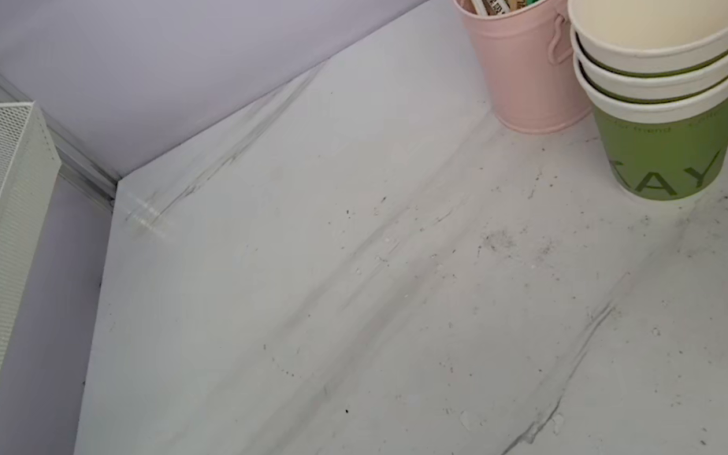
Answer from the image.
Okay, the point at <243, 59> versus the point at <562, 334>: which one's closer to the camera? the point at <562, 334>
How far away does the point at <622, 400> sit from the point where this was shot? 0.305m
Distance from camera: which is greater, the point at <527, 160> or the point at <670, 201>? the point at <527, 160>
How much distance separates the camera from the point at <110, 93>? 0.634m
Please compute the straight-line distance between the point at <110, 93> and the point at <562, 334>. 0.563m
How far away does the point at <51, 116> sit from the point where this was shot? 0.644m
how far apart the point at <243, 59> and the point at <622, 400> 0.518m
